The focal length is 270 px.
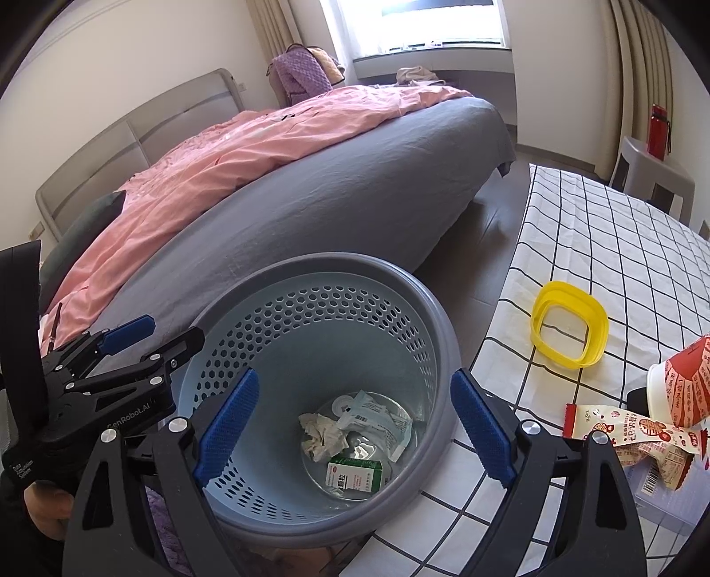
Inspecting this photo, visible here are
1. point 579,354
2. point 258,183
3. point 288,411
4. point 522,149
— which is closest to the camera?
point 579,354

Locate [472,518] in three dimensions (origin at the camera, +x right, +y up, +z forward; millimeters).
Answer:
(68, -128, 108)

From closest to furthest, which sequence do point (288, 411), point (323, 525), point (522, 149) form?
point (323, 525) → point (288, 411) → point (522, 149)

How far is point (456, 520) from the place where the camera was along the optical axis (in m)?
0.109

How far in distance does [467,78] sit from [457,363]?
2.380 meters

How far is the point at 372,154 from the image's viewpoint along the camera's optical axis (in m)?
0.449

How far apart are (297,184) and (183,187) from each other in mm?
216

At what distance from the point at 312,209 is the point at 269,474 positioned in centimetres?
36.9

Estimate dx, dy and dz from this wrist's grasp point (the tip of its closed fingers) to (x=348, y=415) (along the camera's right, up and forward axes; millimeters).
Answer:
(-11, -138, 250)

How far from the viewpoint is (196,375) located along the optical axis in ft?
0.798

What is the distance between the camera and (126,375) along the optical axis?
102 mm

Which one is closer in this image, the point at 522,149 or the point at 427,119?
the point at 427,119

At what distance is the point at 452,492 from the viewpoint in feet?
0.404

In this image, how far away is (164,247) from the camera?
354mm

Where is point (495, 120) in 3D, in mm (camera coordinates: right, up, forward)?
(495, 625, 722)

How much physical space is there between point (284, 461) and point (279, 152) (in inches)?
20.94

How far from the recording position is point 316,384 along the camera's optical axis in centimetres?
39.4

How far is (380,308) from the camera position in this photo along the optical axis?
27.7 cm

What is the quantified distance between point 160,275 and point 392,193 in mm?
404

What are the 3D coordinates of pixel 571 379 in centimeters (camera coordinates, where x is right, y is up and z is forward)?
(16.0, -6.1, 14.8)

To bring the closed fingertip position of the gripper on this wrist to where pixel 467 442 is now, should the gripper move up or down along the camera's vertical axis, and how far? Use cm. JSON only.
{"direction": "down", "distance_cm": 5.4}

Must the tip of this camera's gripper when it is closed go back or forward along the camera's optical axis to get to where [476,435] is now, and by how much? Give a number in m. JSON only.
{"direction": "back", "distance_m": 0.050}

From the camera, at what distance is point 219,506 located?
0.130 metres

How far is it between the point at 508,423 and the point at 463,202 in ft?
2.444

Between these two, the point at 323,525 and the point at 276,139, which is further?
the point at 276,139

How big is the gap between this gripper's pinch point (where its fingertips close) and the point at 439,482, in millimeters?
88

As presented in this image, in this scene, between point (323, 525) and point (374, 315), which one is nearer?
point (323, 525)
